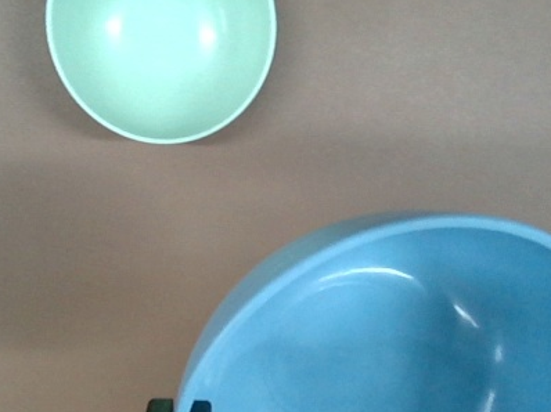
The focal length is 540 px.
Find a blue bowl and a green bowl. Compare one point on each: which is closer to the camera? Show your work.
Blue bowl: at (439, 365), depth: about 18.8 cm
Green bowl: at (159, 17), depth: about 35.5 cm
Comparison: 18.8 < 35.5
Closer: blue bowl
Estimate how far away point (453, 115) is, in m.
0.410
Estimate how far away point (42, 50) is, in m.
0.361
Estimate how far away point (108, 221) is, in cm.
39.8
